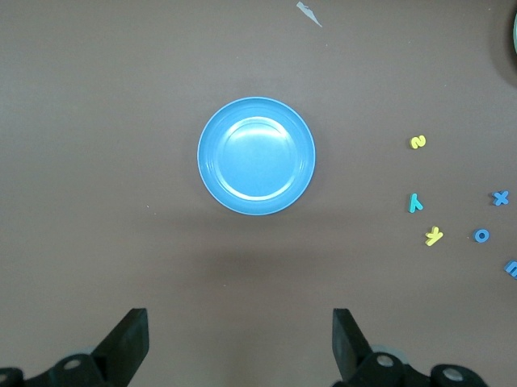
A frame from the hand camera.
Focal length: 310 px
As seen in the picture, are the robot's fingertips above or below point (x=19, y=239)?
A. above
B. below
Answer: B
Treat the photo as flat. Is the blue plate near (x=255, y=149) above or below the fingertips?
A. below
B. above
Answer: B
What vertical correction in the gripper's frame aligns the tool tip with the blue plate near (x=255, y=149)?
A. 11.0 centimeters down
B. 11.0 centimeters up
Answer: B
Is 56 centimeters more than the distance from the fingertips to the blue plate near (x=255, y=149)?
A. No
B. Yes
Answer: B
